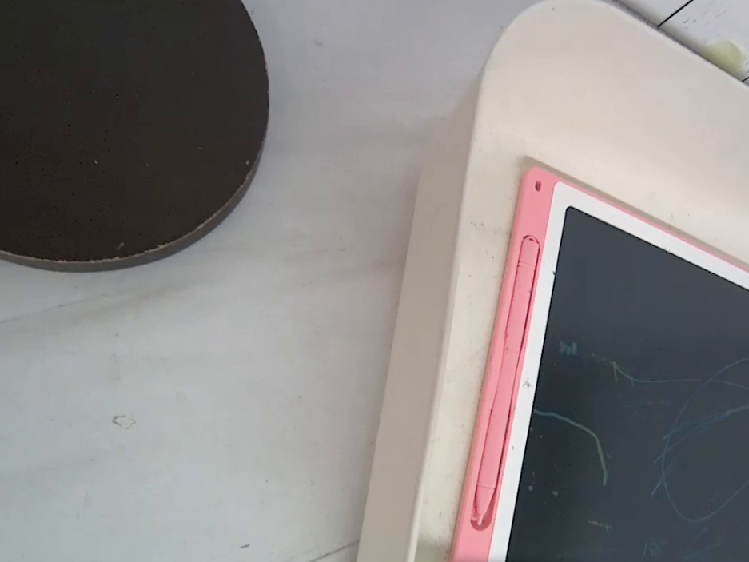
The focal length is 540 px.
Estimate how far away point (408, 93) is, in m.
0.240
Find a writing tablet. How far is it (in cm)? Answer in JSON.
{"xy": [664, 479], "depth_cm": 26.2}
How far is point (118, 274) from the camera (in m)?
0.185
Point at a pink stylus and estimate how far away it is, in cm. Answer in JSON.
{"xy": [493, 446], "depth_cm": 22.9}
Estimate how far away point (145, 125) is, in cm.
17.6
